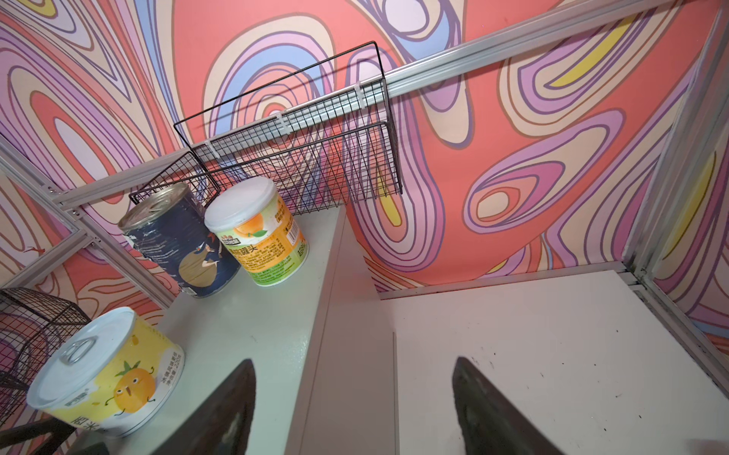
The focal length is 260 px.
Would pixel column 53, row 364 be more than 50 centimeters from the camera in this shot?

nope

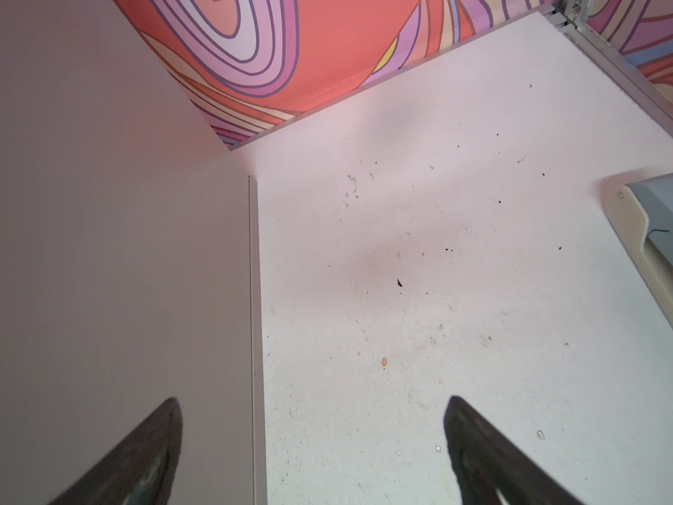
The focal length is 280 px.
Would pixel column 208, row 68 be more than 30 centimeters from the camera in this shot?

yep

